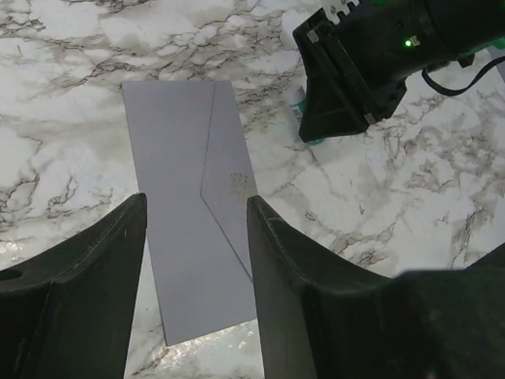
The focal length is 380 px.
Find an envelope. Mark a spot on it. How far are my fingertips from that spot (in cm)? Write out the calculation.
Where the fingertips would meet: at (195, 204), depth: about 14.9 cm
Envelope: at (195, 178), depth: about 33.5 cm
Forward = object depth - fingertip depth = 33.5 - 14.9 = 18.6 cm
Right of the fingertips: about -0.8 cm
Down from the fingertips: about 0.1 cm
Straight-line distance = sqrt(forward^2 + right^2 + down^2) = sqrt(18.6^2 + (-0.8)^2 + 0.1^2) = 18.6 cm
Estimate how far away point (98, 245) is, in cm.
9.4
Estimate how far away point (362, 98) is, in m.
0.291
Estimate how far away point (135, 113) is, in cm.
33.2
